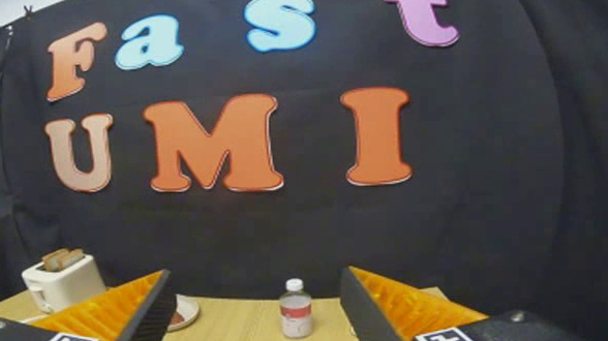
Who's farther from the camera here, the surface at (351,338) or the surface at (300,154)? The surface at (300,154)
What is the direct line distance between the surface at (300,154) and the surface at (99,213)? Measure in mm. 683 millimetres
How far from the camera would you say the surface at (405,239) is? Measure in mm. 871 millimetres
